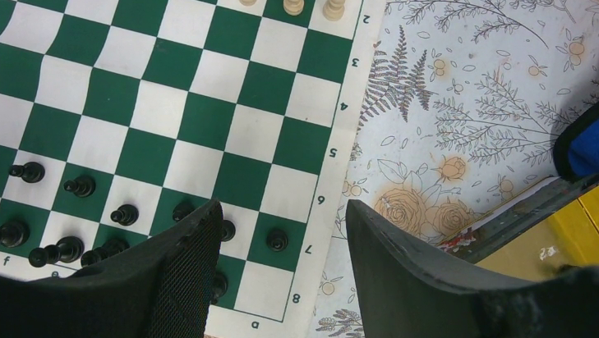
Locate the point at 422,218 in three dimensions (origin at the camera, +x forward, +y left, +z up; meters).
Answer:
(0.275, -0.094, -0.038)

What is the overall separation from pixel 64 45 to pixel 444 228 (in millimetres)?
323

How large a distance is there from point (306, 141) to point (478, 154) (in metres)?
0.14

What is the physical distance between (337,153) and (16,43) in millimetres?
258

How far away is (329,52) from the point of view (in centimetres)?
27.7

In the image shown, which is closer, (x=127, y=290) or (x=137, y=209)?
(x=127, y=290)

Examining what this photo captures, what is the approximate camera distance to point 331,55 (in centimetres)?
27.7

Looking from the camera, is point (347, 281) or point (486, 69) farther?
point (486, 69)

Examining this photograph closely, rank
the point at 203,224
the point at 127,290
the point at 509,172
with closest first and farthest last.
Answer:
the point at 127,290, the point at 203,224, the point at 509,172

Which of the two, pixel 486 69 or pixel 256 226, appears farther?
pixel 486 69

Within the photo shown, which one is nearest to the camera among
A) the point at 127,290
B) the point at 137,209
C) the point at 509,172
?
the point at 127,290

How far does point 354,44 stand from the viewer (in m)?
0.28

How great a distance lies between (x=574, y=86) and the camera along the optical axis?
293 mm

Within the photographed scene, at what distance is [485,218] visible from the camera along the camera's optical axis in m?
0.27

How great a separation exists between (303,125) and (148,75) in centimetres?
12.4

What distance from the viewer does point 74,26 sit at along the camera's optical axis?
0.26 meters

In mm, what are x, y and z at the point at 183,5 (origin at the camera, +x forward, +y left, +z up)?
(271, 91, 128)

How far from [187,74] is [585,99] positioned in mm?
318

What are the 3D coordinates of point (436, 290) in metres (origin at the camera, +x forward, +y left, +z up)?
(0.062, -0.023, -0.021)

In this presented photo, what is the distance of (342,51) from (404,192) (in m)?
0.12

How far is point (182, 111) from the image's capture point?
265 mm

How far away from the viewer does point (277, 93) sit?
0.27m

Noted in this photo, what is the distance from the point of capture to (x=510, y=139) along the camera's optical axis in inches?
11.23
